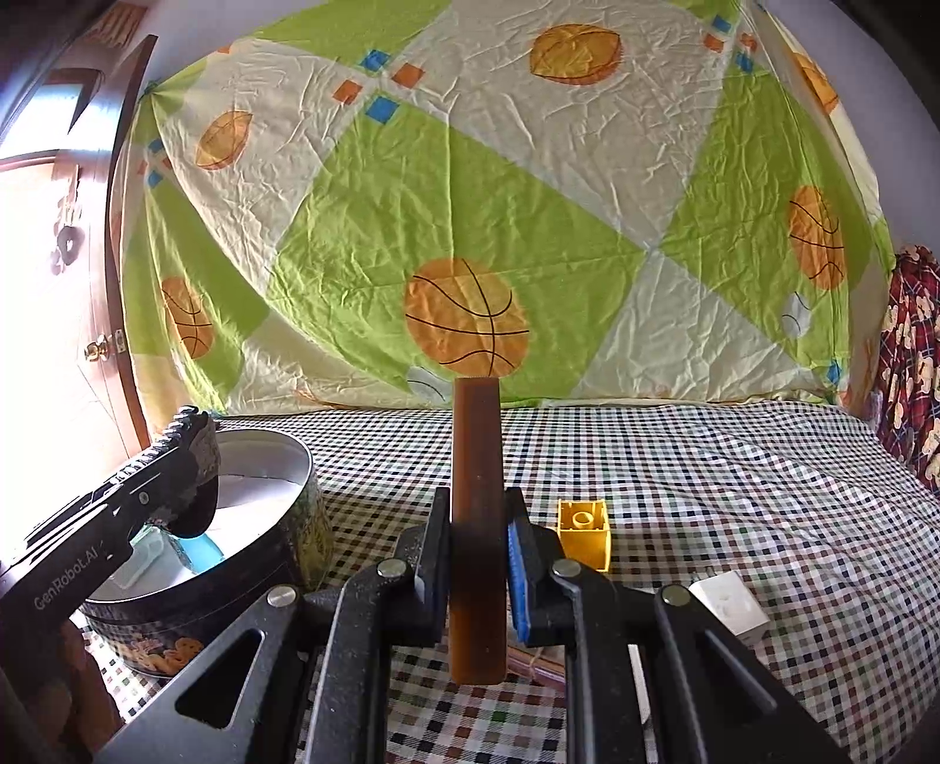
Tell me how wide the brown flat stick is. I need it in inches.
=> Maybe 0.6 inches.
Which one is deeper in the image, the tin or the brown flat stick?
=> It would be the tin.
